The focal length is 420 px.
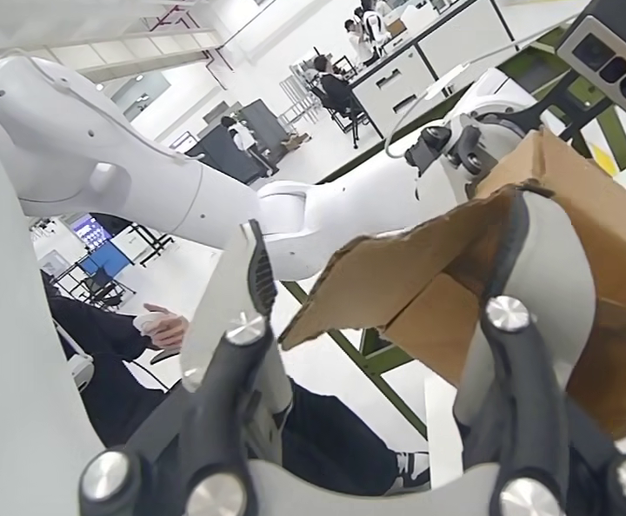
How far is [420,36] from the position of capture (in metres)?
1.583

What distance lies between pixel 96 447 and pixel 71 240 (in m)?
5.120

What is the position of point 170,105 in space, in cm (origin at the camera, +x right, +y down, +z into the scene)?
(-200.0, -208.3, 600.7)

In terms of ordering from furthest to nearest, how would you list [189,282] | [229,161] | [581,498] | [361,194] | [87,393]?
[229,161] → [189,282] → [87,393] → [361,194] → [581,498]

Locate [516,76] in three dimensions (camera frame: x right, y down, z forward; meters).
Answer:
(0.421, -0.386, 0.813)

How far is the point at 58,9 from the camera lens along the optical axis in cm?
524.6

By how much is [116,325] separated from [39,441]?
2.665 ft

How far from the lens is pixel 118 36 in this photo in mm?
5881

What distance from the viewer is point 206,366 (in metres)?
0.089

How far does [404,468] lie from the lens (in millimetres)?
1124

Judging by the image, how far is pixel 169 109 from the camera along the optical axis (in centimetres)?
601.7

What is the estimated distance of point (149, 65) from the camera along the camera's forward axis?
5871mm

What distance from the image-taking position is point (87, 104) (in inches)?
16.06

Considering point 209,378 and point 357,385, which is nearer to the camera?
point 209,378

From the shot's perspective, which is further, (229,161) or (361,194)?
(229,161)

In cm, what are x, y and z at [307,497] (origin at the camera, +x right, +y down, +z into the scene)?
(-0.1, 3.5, 6.3)

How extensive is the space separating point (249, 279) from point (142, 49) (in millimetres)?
6886

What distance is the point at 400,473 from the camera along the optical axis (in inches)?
44.24

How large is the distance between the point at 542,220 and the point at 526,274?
1.5cm

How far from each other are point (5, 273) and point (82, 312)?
0.860 m

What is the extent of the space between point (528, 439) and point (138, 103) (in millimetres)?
6800

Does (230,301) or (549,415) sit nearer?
(549,415)

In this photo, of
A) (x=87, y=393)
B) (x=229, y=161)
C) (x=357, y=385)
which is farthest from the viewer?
(x=229, y=161)
